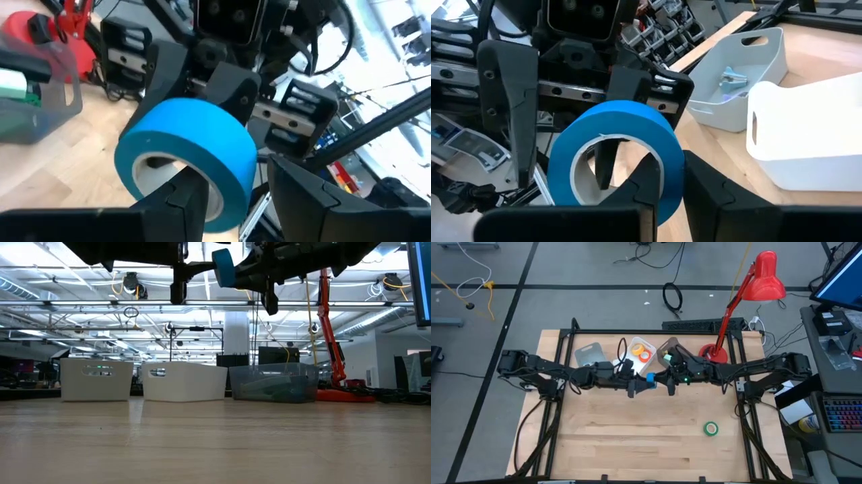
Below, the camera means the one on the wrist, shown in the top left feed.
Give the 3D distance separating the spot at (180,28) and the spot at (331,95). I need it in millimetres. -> 774 mm
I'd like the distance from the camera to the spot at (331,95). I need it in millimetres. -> 139 mm
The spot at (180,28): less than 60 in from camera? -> yep
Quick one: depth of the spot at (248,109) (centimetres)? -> 14 cm
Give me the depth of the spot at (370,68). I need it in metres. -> 3.59 m
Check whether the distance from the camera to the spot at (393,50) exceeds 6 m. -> nope
